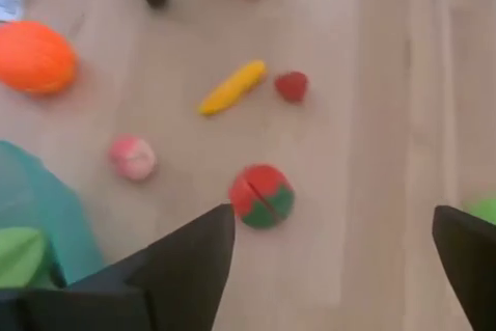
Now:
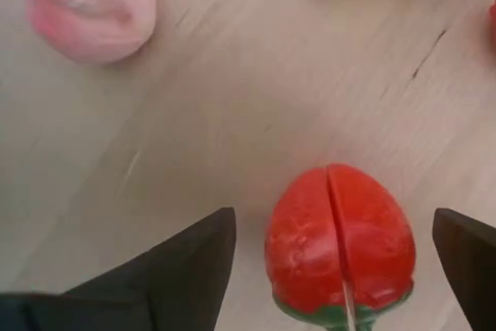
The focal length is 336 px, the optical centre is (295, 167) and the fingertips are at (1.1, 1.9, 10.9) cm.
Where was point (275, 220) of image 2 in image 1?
[230, 194]
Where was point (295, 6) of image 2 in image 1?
[202, 129]
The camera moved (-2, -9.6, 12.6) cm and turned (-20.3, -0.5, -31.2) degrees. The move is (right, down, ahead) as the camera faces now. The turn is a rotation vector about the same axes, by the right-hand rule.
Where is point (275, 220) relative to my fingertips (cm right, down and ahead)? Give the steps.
In image 1: (230, 194)
Lens distortion: small
With the camera's turn undone = (230, 194) rotated by (20.3, 0.5, 31.2) degrees = (258, 39)
Parallax in y = 39 - 220 = -181 px
Pixels from centre = 39 - 167 = -128 px
Depth = (focal length * move down - pixels from centre * move ahead) / parallax = (336 * (-9.6) - (-128) * 12.6) / (-181) = (-3225.6 - (-1612.8)) / (-181) = -1612.8 / (-181) = 8.9 cm
Right of the camera = (x - centre x) * depth / focal length = (275 - 295) * 8.9 / 336 = -0.5 cm
Down from the camera = (y - centre y) * depth / focal length = (220 - 167) * 8.9 / 336 = 1.4 cm
From the fingertips = (right, down, depth) - fingertips = (-0.5, 1.4, 8.9) - (1.1, 1.9, 10.9) = (-1.6, -0.5, -2.0) cm
Between the fingers? maybe
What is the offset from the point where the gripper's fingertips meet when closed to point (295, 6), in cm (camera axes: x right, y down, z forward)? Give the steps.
In image 1: (202, 129)
Lens distortion: small
With the camera's turn undone = (202, 129) rotated by (20.3, 0.5, 31.2) degrees = (265, -47)
Parallax in y = -47 - 6 = -53 px
Pixels from centre = -47 - 167 = -214 px
Depth = (focal length * move down - pixels from centre * move ahead) / parallax = (336 * (-9.6) - (-214) * 12.6) / (-53) = (-3225.6 - (-2696.4)) / (-53) = -529.2 / (-53) = 10.0 cm
Right of the camera = (x - centre x) * depth / focal length = (295 - 295) * 10.0 / 336 = 0.0 cm
Down from the camera = (y - centre y) * depth / focal length = (6 - 167) * 10.0 / 336 = -4.8 cm
From the fingertips = (right, down, depth) - fingertips = (0.0, -4.8, 10.0) - (1.1, 1.9, 10.9) = (-1.1, -6.7, -0.9) cm
Between the fingers? no
